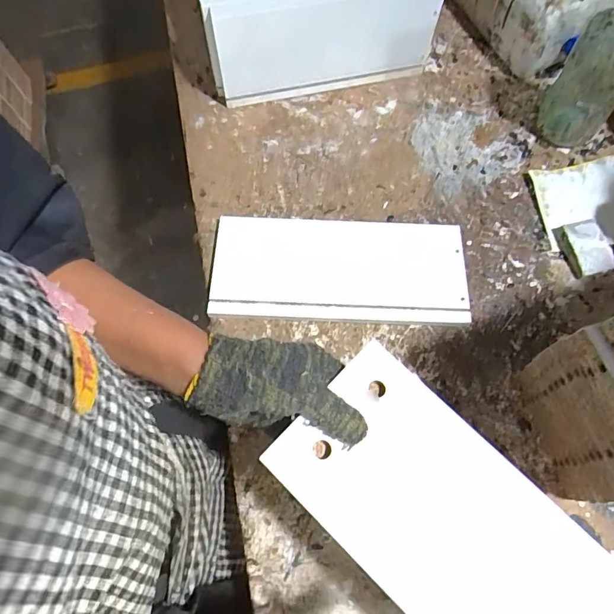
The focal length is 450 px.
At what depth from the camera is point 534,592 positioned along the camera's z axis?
0.318 metres

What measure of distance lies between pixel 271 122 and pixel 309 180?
10.5 centimetres

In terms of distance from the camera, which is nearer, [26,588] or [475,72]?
[26,588]

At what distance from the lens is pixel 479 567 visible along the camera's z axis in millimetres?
326

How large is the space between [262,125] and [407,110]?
199 mm

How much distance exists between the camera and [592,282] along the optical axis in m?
0.513

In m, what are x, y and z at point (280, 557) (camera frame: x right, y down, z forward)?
(-0.025, 0.234, 0.416)

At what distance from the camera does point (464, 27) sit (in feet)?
2.098

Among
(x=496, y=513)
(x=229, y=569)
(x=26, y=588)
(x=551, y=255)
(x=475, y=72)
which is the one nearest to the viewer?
(x=26, y=588)

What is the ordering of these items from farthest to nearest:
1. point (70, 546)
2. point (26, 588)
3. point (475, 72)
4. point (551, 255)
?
point (475, 72), point (551, 255), point (70, 546), point (26, 588)

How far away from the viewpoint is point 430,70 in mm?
626

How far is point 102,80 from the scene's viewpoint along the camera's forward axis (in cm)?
154.8

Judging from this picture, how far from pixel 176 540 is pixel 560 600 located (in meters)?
0.282

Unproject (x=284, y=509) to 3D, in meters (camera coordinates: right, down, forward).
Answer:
(-0.022, 0.196, 0.433)

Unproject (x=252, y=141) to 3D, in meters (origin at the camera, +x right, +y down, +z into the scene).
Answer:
(-0.073, -0.224, 0.604)

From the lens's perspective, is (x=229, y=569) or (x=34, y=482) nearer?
(x=34, y=482)

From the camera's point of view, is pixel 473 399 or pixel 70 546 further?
pixel 473 399

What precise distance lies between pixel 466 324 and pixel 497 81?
1.157 feet

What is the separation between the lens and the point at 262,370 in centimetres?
31.9

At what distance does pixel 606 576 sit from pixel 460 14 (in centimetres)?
69.2

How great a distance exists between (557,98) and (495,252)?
7.92 inches

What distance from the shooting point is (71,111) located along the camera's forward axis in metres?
1.582

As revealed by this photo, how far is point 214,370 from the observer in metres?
0.319
